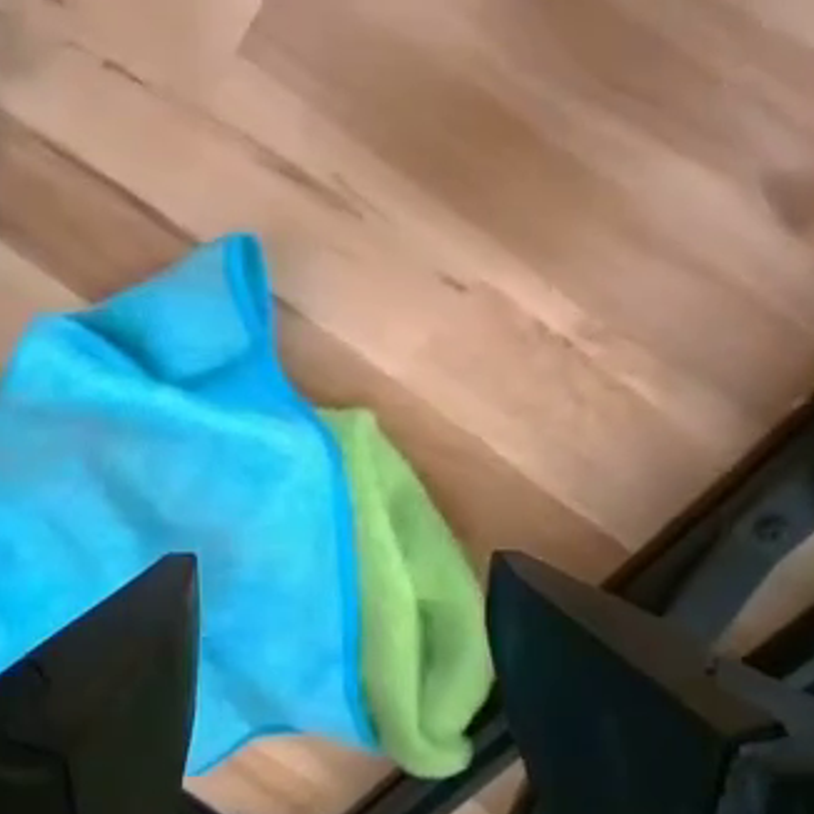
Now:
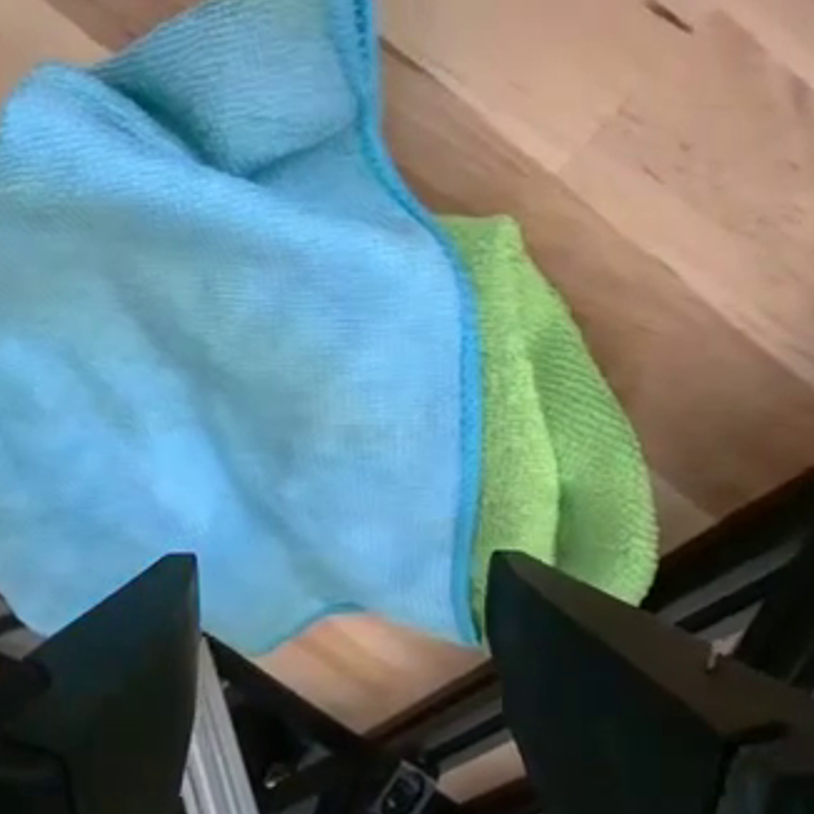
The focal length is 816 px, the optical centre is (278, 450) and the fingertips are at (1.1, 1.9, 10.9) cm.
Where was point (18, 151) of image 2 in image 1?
[27, 371]
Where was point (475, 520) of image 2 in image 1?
[358, 631]
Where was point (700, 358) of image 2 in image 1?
[510, 503]
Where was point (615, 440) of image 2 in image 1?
[454, 565]
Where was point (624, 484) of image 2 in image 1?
[464, 599]
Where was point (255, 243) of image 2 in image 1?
[190, 432]
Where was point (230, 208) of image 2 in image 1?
[172, 408]
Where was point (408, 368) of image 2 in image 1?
[300, 516]
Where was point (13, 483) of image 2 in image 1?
out of view
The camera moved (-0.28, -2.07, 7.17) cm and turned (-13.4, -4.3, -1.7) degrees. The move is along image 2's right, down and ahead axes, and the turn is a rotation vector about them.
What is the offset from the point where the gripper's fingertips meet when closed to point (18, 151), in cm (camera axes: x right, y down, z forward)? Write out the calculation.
In image 1: (27, 371)
Lens distortion: small
With the camera's turn undone = (27, 371) rotated by (13.4, 4.3, 1.7) degrees = (87, 167)
Parallax in x = 87 − 18 = 69 px
Pixels from centre = 87 − 278 = -191 px
Depth = (focal length × move right − pixels from centre × move ahead) / parallax = (816 × (-0.28) − (-191) × 7.17) / 69 = (-228.48 − (-1369.47)) / 69 = 1140.99 / 69 = 16.5 cm
Right of the camera = (x − centre x) × depth / focal length = (18 − 278) × 16.5 / 816 = -5.3 cm
Down from the camera = (y − centre y) × depth / focal length = (151 − 450) × 16.5 / 816 = -6.0 cm
Offset = (right, down, depth) − fingertips = (-5.3, -6.0, 16.5) − (1.1, 1.9, 10.9) = (-6.4, -7.9, 5.6) cm
If I closed now, would that point be between the fingertips? no
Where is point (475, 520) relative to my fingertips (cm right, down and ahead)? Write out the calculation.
In image 1: (358, 631)
Lens distortion: small
With the camera's turn undone = (358, 631) rotated by (13.4, 4.3, 1.7) degrees = (415, 441)
Parallax in y = 441 − 520 = -79 px
Pixels from centre = 441 − 450 = -9 px
Depth = (focal length × move down − pixels from centre × move ahead) / parallax = (816 × (-2.07) − (-9) × 7.17) / (-79) = (-1689.12 − (-64.53)) / (-79) = -1624.59 / (-79) = 20.6 cm
Right of the camera = (x − centre x) × depth / focal length = (475 − 278) × 20.6 / 816 = 5.0 cm
Down from the camera = (y − centre y) × depth / focal length = (520 − 450) × 20.6 / 816 = 1.8 cm
Offset = (right, down, depth) − fingertips = (5.0, 1.8, 20.6) − (1.1, 1.9, 10.9) = (3.9, -0.1, 9.7) cm
If I closed now, would that point be between the fingertips? no
